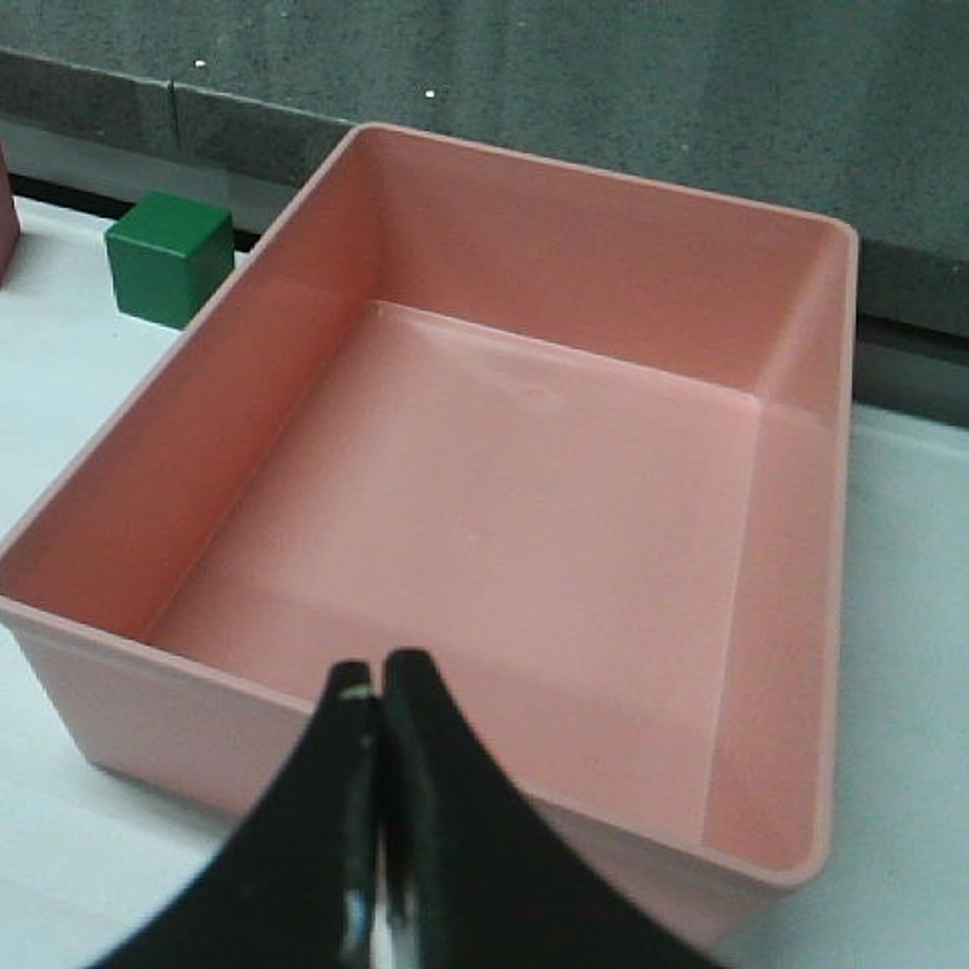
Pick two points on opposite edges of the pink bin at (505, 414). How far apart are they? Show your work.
Physical size: about 23.9 cm
Edges: (94, 441), (839, 596)
Apparent size = sqrt((839 - 94)^2 + (596 - 441)^2) = 761 px
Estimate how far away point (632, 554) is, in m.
0.436
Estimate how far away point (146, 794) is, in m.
0.351
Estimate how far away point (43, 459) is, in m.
0.462
